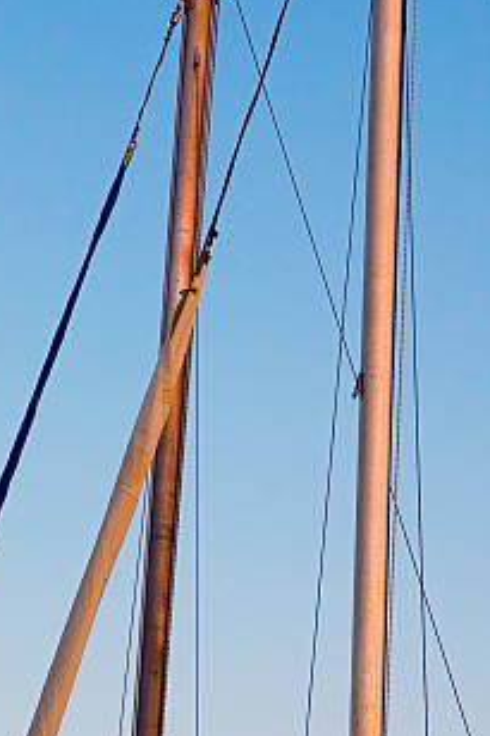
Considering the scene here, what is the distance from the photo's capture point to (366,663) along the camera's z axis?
20.5 m

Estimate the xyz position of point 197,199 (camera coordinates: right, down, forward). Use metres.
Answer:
(-0.61, -2.14, 29.13)

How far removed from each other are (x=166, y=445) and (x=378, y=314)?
6.89m

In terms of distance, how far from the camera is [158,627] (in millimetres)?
27267

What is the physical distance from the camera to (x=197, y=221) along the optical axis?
29.0 meters

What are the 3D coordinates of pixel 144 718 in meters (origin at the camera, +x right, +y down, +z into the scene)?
(-1.17, 4.07, 26.61)

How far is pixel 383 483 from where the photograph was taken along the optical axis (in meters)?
21.4

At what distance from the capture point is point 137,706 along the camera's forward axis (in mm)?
26748

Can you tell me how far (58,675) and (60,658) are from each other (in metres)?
0.18

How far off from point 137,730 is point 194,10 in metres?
9.69

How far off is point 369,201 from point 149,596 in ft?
23.0

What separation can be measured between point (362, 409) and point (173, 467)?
685cm

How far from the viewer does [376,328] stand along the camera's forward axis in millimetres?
21883

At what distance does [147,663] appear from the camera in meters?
27.0

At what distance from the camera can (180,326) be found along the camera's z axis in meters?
21.8

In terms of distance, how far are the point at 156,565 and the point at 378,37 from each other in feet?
25.3

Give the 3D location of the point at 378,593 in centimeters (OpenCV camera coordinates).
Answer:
(122, 205, 2081)

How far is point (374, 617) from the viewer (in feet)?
67.8
